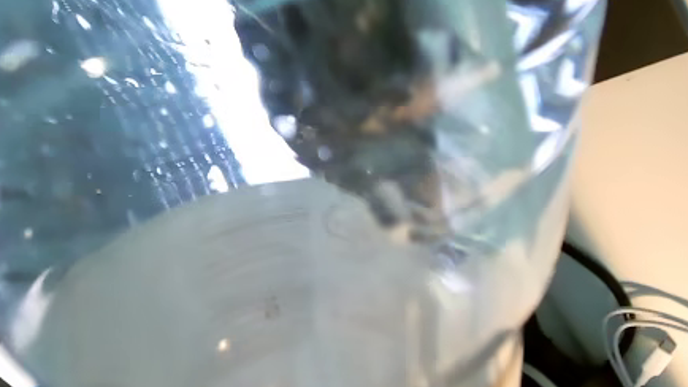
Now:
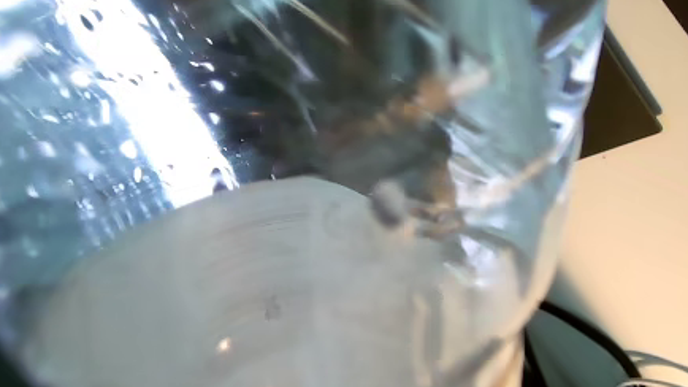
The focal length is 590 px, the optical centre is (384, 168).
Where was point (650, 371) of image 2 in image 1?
[642, 301]
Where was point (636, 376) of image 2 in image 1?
[627, 305]
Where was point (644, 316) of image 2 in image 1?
[643, 246]
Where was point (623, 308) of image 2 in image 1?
[623, 238]
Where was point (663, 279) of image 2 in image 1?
[669, 208]
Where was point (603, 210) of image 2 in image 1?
[617, 135]
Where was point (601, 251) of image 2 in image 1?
[609, 179]
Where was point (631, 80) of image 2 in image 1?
out of view
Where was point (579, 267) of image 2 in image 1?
[584, 196]
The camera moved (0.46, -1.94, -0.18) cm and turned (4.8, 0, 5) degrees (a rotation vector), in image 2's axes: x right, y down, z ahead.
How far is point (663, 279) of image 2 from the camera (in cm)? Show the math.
Match in image 1: (669, 208)
Lens distortion: small
Corrected for the turn = (669, 208) rotated by (-4.8, 0, -5) degrees = (676, 233)
Parallax in y = 233 - 279 = -46 px
Pixels from centre = 233 - 168 = 65 px
Depth = (focal length × move down - pixels from centre × move ahead) / parallax = (590 × (-1.94) - 65 × (-0.18)) / (-46) = (-1144.6 - (-11.7)) / (-46) = -1132.9 / (-46) = 24.6 cm
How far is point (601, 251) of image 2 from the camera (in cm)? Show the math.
Match in image 1: (609, 179)
Lens distortion: small
Corrected for the turn = (609, 179) rotated by (-4.8, 0, -5) degrees = (612, 209)
Parallax in y = 209 - 251 = -42 px
Pixels from centre = 209 - 168 = 41 px
Depth = (focal length × move down - pixels from centre × move ahead) / parallax = (590 × (-1.94) - 41 × (-0.18)) / (-42) = (-1144.6 - (-7.38)) / (-42) = -1137.22 / (-42) = 27.1 cm
